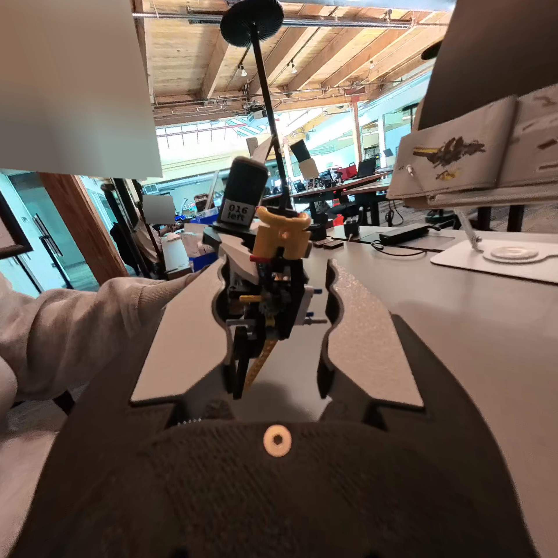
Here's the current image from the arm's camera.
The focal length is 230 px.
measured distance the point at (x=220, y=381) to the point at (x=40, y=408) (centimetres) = 72.1
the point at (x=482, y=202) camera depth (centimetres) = 37.4
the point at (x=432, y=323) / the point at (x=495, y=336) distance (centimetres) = 6.5
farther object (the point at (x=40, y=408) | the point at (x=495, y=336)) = point at (x=40, y=408)
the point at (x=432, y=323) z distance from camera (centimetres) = 32.8
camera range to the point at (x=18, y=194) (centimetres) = 431.6
